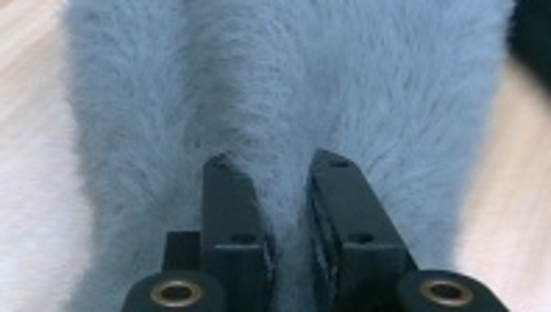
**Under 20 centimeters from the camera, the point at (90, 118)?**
yes

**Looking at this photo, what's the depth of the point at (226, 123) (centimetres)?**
12.0 centimeters

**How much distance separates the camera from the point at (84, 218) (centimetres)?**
13.7 centimeters

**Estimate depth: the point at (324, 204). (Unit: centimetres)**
9.7 centimeters

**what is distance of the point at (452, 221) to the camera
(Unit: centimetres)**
14.2 centimeters

